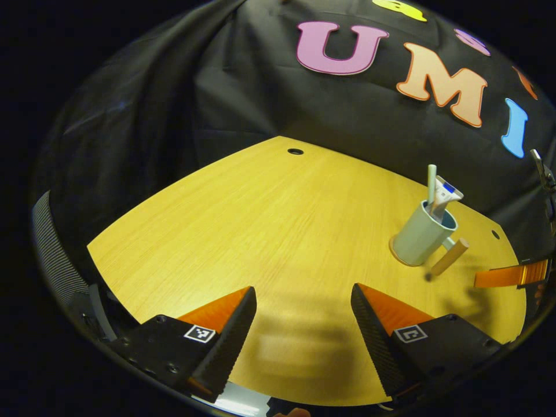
the wooden peg handle at pixel 450,257 z distance from camera - 17.4 centimeters
measured depth of the yellow wooden desktop at pixel 253,231 - 28.5 centimeters
sensor-to-point at 368,122 distance - 50.8 centimeters
nearest to cam (the point at 273,188|the point at 432,249) - The point at 432,249
shallower of the point at 300,90 and the pale green cup at pixel 421,237 - The pale green cup at pixel 421,237
